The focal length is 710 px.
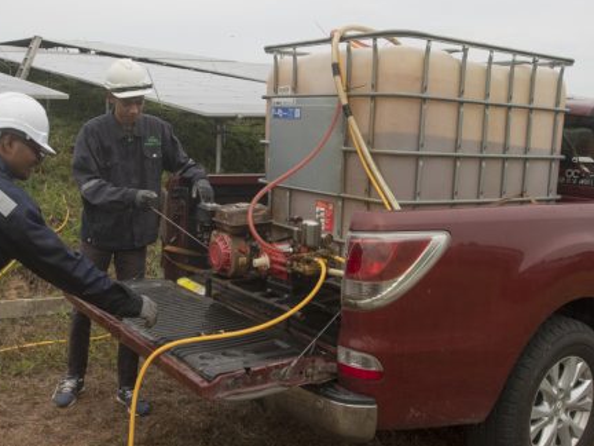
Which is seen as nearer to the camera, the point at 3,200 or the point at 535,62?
the point at 3,200

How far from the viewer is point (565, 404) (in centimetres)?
329

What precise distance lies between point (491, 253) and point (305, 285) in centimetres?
85

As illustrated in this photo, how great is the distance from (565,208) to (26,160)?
230 cm

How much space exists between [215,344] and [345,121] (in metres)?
1.13

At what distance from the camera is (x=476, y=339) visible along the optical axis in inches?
112

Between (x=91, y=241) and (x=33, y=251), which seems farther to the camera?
(x=91, y=241)

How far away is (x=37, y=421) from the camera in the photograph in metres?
3.85

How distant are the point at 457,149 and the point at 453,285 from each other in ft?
2.52

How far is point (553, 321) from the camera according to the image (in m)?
3.22

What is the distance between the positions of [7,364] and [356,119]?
2.98m

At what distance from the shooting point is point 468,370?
9.35 ft

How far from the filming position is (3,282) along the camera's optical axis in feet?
19.8

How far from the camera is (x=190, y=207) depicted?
13.3 ft

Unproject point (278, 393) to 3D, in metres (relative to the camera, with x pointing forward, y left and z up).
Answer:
(2.74, 0.07, -0.66)

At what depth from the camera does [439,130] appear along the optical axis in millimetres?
3162

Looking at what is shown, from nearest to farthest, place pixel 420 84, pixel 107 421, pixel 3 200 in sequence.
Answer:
pixel 3 200 < pixel 420 84 < pixel 107 421

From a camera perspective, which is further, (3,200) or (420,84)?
(420,84)

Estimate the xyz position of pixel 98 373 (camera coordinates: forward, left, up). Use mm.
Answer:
(4590, 1304, -986)

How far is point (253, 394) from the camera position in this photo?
8.49ft

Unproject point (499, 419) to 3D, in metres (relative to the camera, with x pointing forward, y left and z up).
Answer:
(3.07, -0.87, -0.84)

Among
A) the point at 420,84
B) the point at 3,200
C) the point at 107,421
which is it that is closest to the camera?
the point at 3,200

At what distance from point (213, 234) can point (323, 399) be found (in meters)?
1.14
